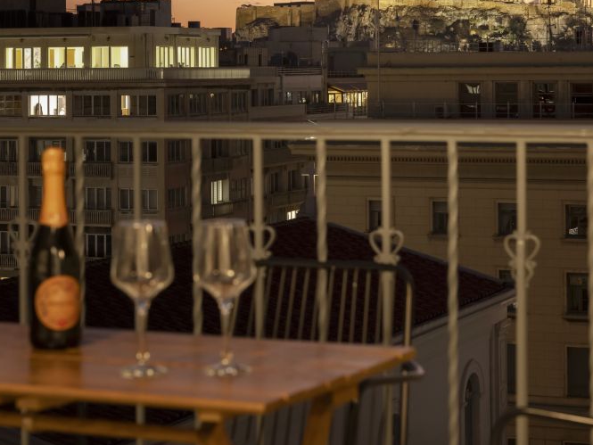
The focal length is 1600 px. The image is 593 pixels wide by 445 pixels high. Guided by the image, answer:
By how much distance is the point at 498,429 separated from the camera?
10.4 ft

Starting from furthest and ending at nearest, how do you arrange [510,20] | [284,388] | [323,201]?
[510,20]
[323,201]
[284,388]

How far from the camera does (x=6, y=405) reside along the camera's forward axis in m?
3.10

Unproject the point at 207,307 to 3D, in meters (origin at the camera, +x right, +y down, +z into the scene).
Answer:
(-1.12, 1.06, 20.09)

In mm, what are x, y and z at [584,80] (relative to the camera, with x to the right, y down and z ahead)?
(9467, -4661, 52468)

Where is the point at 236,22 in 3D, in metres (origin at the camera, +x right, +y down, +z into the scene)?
(-2.89, -9.65, 76.82)

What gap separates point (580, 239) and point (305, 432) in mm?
40888

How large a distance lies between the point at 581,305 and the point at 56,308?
4079 centimetres

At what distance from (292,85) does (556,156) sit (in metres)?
33.8

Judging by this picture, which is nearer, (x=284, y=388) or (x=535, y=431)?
(x=284, y=388)

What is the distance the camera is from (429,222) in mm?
43752

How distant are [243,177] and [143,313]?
65.9m

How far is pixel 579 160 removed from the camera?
138 ft

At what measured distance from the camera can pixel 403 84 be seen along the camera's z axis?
52603 mm

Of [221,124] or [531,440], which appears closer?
[221,124]

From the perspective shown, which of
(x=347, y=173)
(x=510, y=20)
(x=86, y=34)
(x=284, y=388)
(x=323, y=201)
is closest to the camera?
(x=284, y=388)

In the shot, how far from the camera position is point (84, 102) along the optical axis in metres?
65.4

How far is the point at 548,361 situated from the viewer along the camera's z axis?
4229 centimetres

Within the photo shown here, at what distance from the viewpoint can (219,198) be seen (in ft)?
216

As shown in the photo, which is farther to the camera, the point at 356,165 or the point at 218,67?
the point at 218,67

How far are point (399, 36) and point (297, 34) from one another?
1835 centimetres

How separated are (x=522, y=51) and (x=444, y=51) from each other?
261 centimetres

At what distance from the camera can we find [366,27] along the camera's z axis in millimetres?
70134
